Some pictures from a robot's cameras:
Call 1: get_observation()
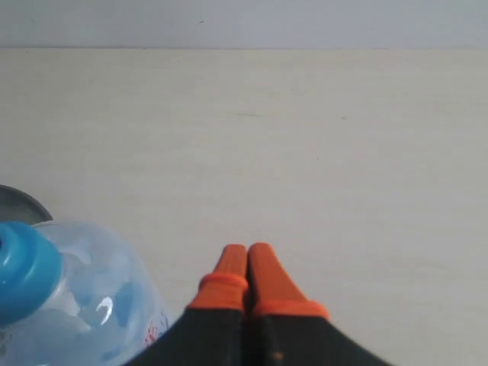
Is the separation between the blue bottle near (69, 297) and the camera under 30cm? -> Yes
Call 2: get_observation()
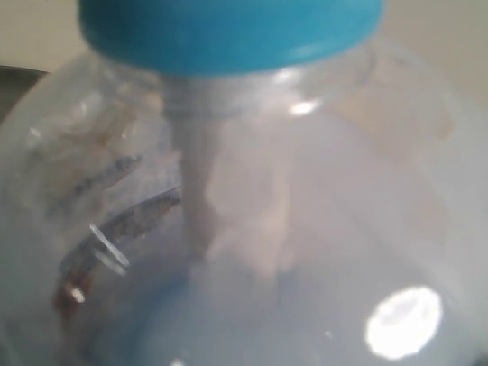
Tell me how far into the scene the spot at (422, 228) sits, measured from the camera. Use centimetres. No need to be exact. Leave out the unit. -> 36
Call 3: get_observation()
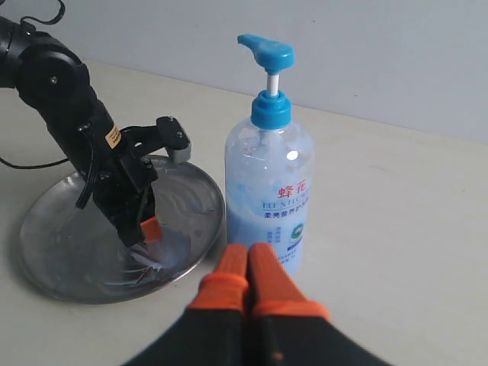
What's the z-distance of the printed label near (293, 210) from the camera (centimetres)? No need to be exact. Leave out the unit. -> 37
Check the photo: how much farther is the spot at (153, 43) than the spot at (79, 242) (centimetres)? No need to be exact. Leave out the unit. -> 32
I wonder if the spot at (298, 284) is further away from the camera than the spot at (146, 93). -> No
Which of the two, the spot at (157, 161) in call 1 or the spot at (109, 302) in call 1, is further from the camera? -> spot at (157, 161) in call 1
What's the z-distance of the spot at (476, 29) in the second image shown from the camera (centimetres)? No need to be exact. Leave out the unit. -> 40
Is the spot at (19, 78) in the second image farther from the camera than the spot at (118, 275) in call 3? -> No
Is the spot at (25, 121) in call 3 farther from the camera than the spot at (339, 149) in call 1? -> Yes
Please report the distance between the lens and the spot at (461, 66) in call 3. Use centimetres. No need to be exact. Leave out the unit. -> 59
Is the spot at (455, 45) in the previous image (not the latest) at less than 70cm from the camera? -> Yes
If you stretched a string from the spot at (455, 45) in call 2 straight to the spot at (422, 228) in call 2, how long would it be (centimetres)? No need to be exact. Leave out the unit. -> 19
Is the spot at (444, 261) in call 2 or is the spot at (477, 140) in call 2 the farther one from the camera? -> spot at (477, 140) in call 2
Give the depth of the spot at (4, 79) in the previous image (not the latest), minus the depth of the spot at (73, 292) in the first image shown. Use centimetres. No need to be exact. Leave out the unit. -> 17
